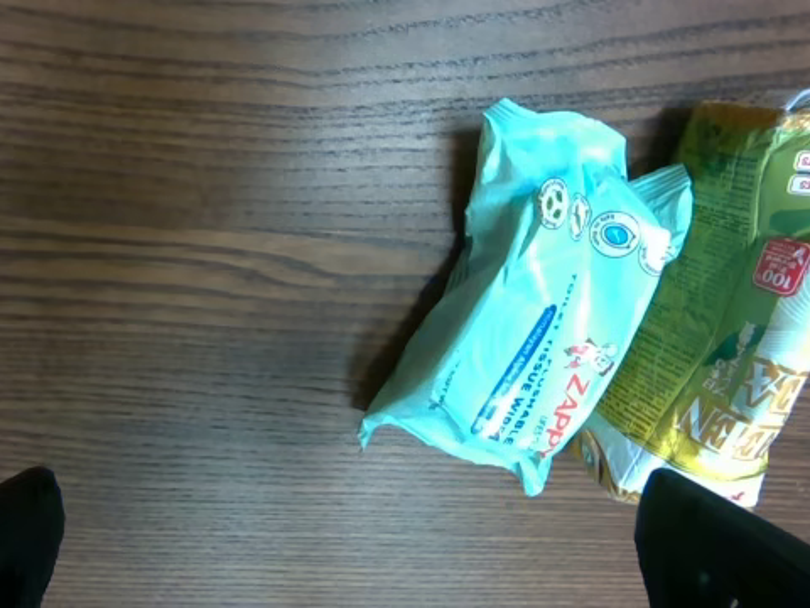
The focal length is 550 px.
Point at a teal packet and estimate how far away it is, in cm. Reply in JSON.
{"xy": [576, 233], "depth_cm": 15.9}
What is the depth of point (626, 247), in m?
0.16
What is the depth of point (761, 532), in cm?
6.9
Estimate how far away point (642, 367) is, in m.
0.18
